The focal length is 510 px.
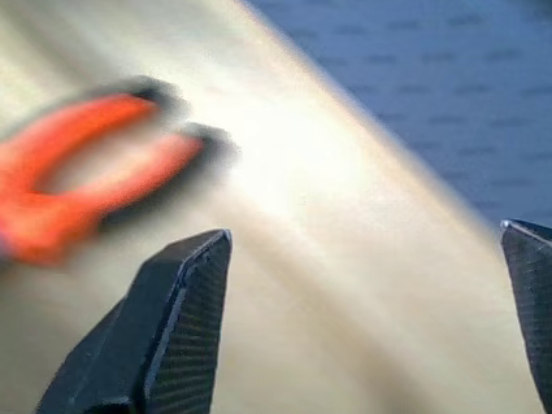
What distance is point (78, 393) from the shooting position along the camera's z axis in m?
0.062

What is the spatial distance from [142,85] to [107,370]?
222mm

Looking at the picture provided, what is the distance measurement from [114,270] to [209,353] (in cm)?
12.9

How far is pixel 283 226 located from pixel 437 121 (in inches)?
4.53

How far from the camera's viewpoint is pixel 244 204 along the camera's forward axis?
246mm

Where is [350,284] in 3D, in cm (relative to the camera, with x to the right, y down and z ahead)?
(3.5, 3.7, 24.4)

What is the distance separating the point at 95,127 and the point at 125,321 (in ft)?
0.587

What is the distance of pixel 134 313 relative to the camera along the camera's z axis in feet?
0.233

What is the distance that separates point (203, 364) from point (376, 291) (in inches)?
6.94

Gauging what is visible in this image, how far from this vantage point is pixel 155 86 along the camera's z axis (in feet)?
0.874

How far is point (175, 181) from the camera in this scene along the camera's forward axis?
0.238m

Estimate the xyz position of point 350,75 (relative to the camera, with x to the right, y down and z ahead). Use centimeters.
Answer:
(4.5, -8.0, 31.2)

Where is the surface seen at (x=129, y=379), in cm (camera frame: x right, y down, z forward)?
(-1.7, 2.0, 6.2)

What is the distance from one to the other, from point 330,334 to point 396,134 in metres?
0.142

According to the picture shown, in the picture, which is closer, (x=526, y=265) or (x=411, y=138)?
(x=526, y=265)

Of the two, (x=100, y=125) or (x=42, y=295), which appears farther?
(x=100, y=125)

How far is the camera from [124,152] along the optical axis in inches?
9.31

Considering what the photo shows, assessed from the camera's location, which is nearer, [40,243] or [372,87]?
[40,243]

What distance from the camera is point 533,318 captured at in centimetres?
8.6

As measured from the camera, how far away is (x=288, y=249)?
242 millimetres

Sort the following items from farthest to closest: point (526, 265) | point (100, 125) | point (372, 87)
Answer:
1. point (372, 87)
2. point (100, 125)
3. point (526, 265)

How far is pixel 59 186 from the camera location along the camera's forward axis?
21.6 centimetres

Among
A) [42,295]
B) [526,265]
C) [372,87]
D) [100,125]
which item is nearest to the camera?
[526,265]
